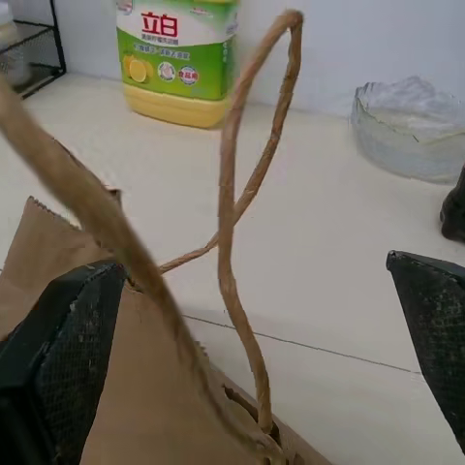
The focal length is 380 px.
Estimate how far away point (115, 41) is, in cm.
55.5
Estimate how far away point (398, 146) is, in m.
0.41
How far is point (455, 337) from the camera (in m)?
0.07
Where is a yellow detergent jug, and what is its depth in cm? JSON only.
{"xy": [176, 43], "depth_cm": 42.3}
